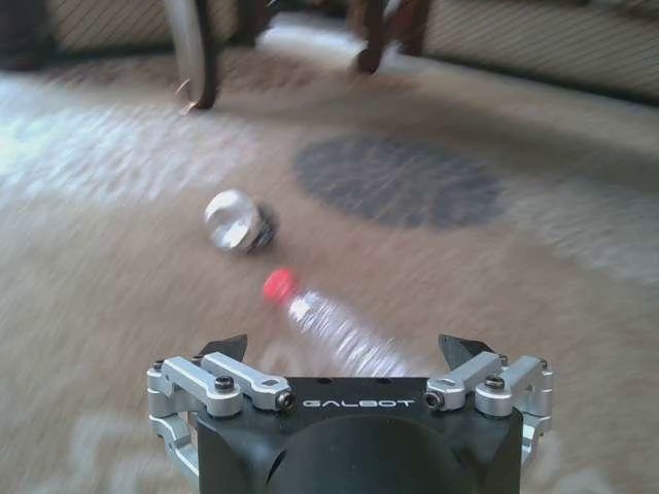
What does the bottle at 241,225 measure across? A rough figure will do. That'd be about 8 cm.
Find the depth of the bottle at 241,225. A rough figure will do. The bottle at 241,225 sits about 44 cm away.
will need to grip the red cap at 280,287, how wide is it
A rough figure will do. Something like 3 cm.
